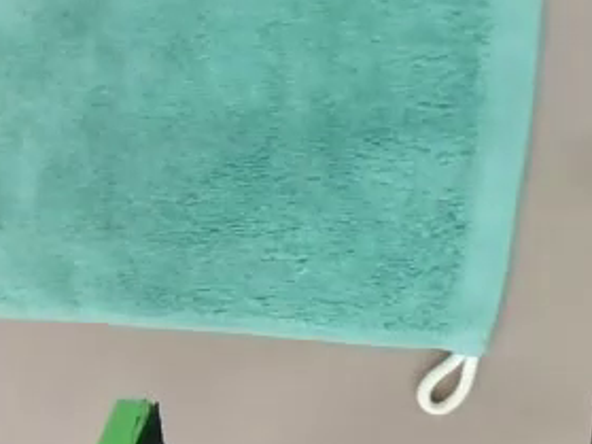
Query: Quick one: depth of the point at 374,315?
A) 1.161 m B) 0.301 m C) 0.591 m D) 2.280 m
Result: B) 0.301 m
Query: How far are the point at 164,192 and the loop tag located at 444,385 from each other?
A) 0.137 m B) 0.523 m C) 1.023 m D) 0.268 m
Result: A) 0.137 m
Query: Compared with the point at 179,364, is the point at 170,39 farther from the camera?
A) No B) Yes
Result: A) No
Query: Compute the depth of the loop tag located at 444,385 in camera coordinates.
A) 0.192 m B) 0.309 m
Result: B) 0.309 m
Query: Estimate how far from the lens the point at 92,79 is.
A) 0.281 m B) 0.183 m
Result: A) 0.281 m
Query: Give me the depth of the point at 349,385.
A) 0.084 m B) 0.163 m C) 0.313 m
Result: C) 0.313 m
